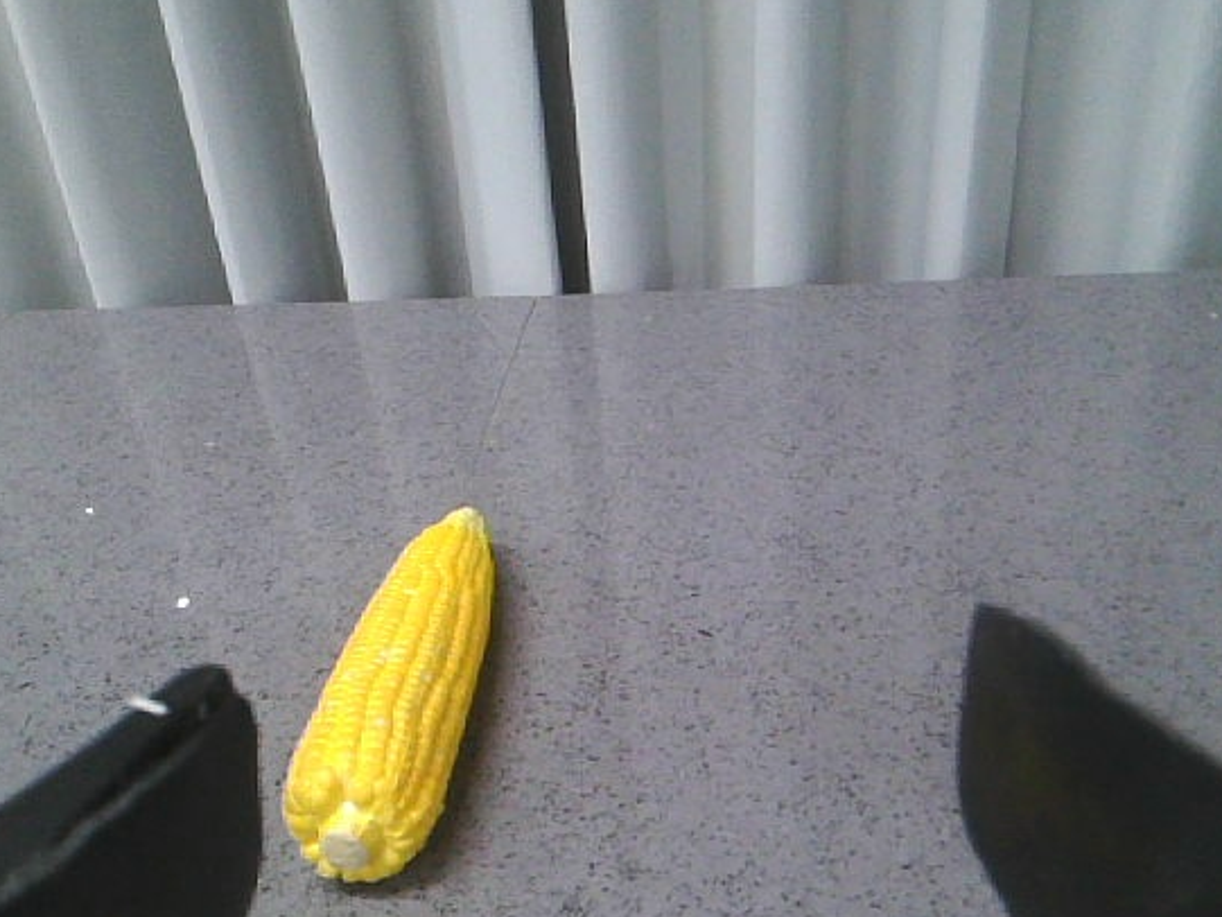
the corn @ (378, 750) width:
0.047 metres.
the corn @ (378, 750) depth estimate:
0.343 metres.
